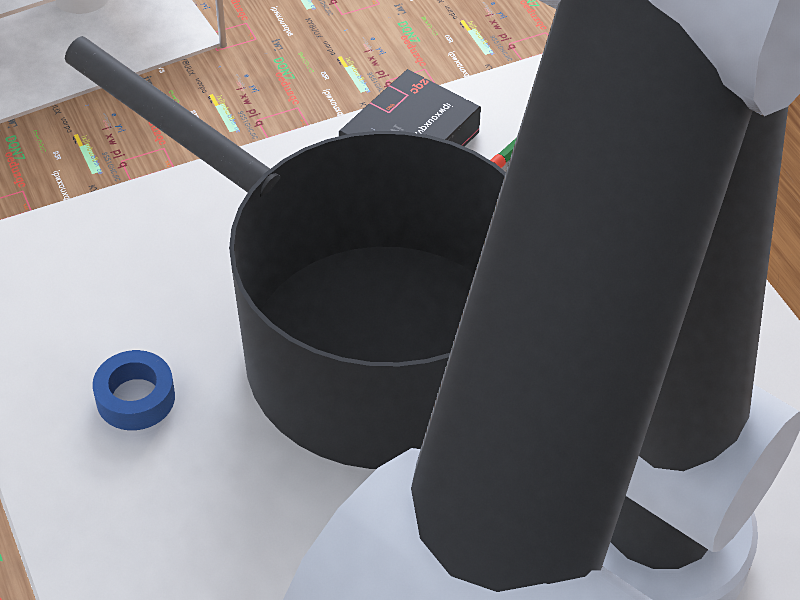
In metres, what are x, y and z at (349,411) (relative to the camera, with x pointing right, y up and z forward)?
(-0.031, -0.069, 0.963)

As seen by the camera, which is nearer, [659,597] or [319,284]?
[659,597]

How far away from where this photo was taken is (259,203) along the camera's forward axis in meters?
1.025

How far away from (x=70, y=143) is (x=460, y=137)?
3.718ft

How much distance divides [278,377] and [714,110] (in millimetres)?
533

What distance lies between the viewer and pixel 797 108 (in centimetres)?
146.0

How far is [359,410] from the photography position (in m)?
0.960

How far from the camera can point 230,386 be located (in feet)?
3.450

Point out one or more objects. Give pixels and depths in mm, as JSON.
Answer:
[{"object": "pot", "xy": [339, 269], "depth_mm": 1115}]

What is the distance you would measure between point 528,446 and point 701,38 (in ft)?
0.453

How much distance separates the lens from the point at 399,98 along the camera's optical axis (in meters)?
1.193

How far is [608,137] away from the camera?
48.1cm

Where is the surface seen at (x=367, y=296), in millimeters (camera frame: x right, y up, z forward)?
(-23, 2, 1099)

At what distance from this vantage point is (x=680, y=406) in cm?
76.0

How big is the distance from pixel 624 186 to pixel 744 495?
0.408 m

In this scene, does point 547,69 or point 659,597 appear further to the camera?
point 659,597

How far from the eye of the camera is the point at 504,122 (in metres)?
1.220

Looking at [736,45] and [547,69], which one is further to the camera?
[547,69]
